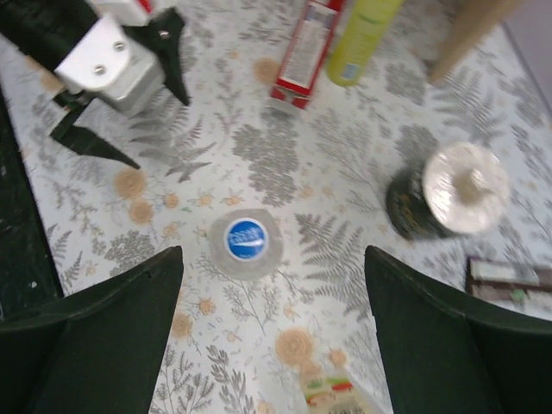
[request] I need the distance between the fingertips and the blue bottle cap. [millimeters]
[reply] 70
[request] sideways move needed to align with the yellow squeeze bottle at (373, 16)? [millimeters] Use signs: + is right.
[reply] 100
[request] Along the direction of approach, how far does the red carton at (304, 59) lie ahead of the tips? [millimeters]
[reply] 344
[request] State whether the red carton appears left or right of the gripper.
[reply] right
